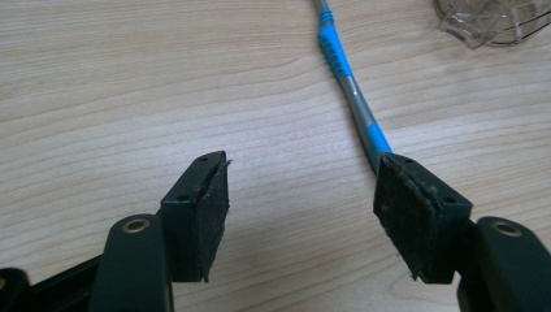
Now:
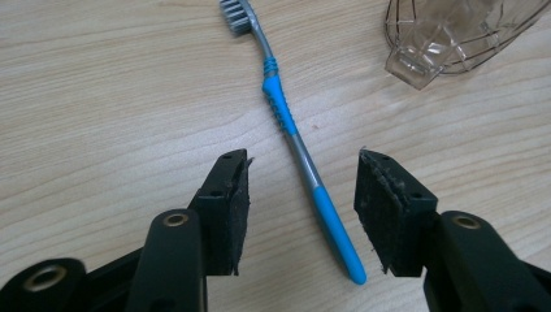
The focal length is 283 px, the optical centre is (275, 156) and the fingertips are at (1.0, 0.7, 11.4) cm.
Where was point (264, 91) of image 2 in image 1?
[320, 38]
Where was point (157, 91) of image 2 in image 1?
[214, 31]
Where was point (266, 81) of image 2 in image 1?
[323, 29]
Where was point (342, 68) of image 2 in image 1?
[393, 30]
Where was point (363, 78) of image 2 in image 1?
[413, 41]
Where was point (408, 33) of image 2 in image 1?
[460, 2]
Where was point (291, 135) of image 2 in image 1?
[346, 77]
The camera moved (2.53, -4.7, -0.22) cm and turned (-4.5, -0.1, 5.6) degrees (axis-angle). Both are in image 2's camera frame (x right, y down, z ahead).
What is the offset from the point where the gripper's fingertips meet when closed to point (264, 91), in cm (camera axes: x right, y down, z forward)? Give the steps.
Same point in image 1: (320, 38)
Lens distortion: small
With the camera's turn undone = (320, 38) rotated by (4.5, 0.1, -5.6) degrees = (309, 7)
Shift in y = 7 − 91 = -84 px
Pixels from centre = 7 − 156 = -149 px
Depth = (focal length × move down − pixels from centre × move ahead) ÷ shift = (283 × (-4.7) − (-149) × (-0.22)) ÷ (-84) = (-1330.1 − 32.78) ÷ (-84) = -1362.88 ÷ (-84) = 16.2 cm
Right of the camera = (x − centre x) × depth ÷ focal length = (264 − 275) × 16.2 ÷ 283 = -0.6 cm
Down from the camera = (y − centre y) × depth ÷ focal length = (91 − 156) × 16.2 ÷ 283 = -3.7 cm
From the fingertips = (right, down, depth) − fingertips = (-0.6, -3.7, 16.2) − (1.0, 0.7, 11.4) = (-1.6, -4.4, 4.8) cm
Would closing now pinch that exact spot? no
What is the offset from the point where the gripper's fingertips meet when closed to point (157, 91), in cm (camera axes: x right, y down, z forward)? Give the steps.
Same point in image 1: (214, 31)
Lens distortion: small
With the camera's turn undone = (214, 31) rotated by (4.5, 0.1, -5.6) degrees = (199, 10)
Shift in y = 10 − 91 = -81 px
Pixels from centre = 10 − 156 = -146 px
Depth = (focal length × move down − pixels from centre × move ahead) ÷ shift = (283 × (-4.7) − (-146) × (-0.22)) ÷ (-81) = (-1330.1 − 32.12) ÷ (-81) = -1362.22 ÷ (-81) = 16.8 cm
Right of the camera = (x − centre x) × depth ÷ focal length = (157 − 275) × 16.8 ÷ 283 = -7.0 cm
Down from the camera = (y − centre y) × depth ÷ focal length = (91 − 156) × 16.8 ÷ 283 = -3.9 cm
From the fingertips = (right, down, depth) − fingertips = (-7.0, -3.9, 16.8) − (1.0, 0.7, 11.4) = (-8.0, -4.6, 5.4) cm
Would closing now pinch that exact spot? no
